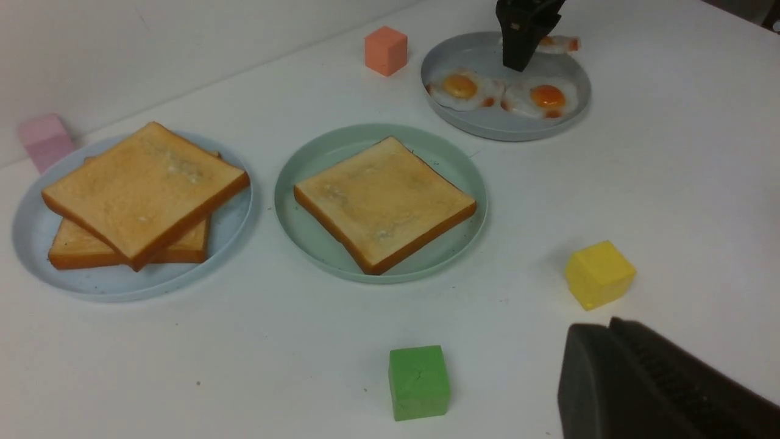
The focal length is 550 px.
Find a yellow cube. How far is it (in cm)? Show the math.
Position in the image: (599, 272)
Edges: (569, 286), (628, 262)
Size in pixels = √((628 − 569)² + (286 − 262)²) = 64 px
True size ≈ 4.7 cm
Distance from the camera = focal length × true size ÷ size in pixels = 550 × 4.7 ÷ 64 = 40.4 cm
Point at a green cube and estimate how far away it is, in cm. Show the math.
Position in the image: (418, 369)
Edges: (414, 348), (423, 417)
Size in pixels = √((423 − 414)² + (417 − 348)²) = 70 px
True size ≈ 4.4 cm
Distance from the camera = focal length × true size ÷ size in pixels = 550 × 4.4 ÷ 70 = 34.6 cm
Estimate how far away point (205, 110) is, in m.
0.572
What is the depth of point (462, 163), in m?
0.525
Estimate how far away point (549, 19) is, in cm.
48.2
